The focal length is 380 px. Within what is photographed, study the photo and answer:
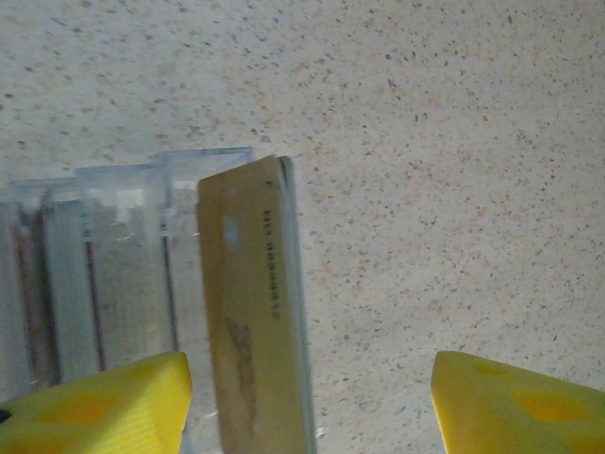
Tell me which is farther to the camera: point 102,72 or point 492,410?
point 102,72

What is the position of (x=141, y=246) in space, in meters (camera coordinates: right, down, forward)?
(-0.078, 0.010, 0.182)

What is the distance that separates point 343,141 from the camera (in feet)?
0.701

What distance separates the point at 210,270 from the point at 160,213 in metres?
0.082

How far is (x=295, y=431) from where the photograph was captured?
0.087m

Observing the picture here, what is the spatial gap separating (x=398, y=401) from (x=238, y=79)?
0.680ft

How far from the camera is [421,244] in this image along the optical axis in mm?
230

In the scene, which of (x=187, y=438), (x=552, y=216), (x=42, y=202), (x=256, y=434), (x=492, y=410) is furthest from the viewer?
(x=552, y=216)

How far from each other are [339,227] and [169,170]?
3.73 inches

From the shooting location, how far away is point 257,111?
0.199m

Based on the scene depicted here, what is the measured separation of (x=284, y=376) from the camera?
0.290 feet

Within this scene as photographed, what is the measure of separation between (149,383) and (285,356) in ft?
0.097

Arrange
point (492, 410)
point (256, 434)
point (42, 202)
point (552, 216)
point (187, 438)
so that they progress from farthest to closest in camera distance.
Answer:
1. point (552, 216)
2. point (187, 438)
3. point (42, 202)
4. point (256, 434)
5. point (492, 410)

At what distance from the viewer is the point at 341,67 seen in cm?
21.3

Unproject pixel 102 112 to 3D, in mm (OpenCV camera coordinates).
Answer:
(-94, -54, 177)

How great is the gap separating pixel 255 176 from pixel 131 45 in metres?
0.137

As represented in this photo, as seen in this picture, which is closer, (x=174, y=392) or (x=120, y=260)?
(x=174, y=392)

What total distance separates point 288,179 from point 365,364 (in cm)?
17.0

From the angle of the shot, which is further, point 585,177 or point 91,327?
point 585,177

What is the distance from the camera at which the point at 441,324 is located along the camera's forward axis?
0.773ft

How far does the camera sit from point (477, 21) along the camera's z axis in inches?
9.49

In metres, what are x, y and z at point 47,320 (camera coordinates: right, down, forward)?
(-0.117, 0.043, 0.171)

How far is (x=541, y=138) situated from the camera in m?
0.259
